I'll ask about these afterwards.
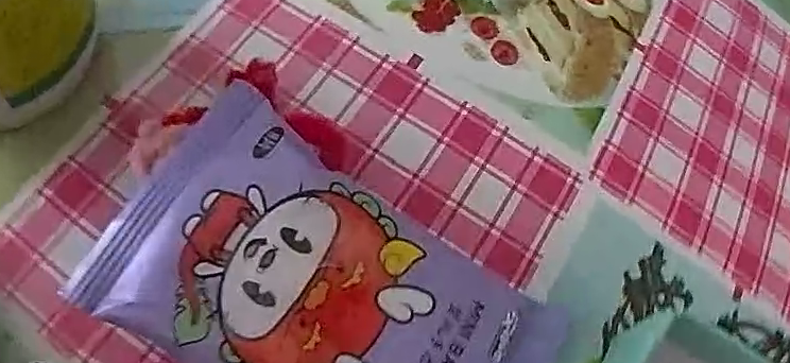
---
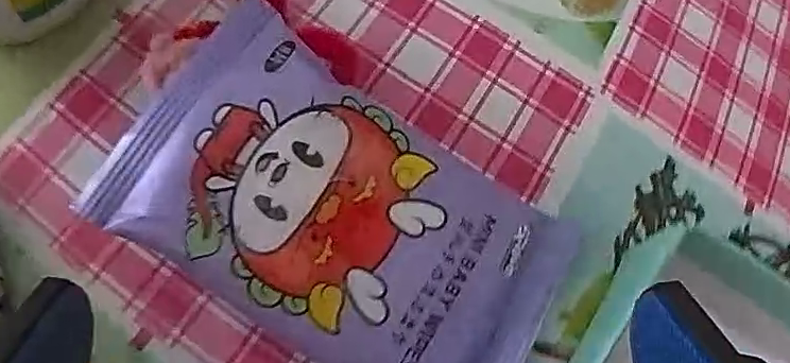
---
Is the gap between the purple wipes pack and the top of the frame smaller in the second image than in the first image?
yes
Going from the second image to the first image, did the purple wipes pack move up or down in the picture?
down
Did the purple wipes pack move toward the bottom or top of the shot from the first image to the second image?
top
